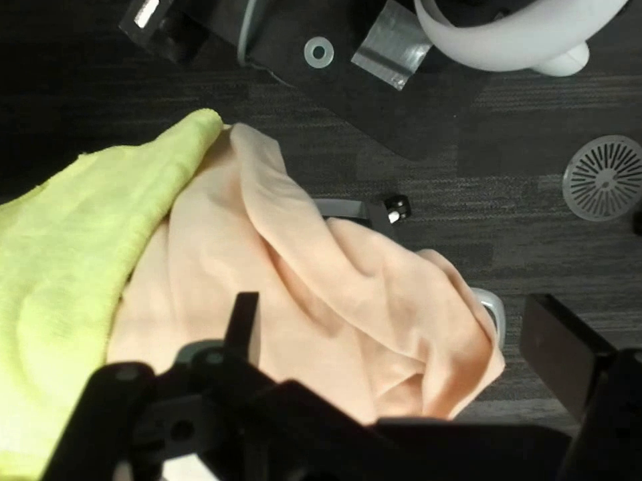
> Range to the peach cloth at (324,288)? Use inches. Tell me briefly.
The depth of the peach cloth at (324,288) is 8.8 in.
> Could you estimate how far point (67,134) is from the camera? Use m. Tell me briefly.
From the lens, point (67,134) is about 1.354 m away.
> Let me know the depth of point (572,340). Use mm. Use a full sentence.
From where the picture was taken, point (572,340) is about 135 mm away.
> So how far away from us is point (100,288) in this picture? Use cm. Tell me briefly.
Point (100,288) has a depth from the camera of 23.8 cm.
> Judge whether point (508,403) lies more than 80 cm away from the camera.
Yes
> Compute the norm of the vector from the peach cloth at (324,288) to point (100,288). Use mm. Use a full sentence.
In the real scene, the peach cloth at (324,288) and point (100,288) are separated by 111 mm, point to point.
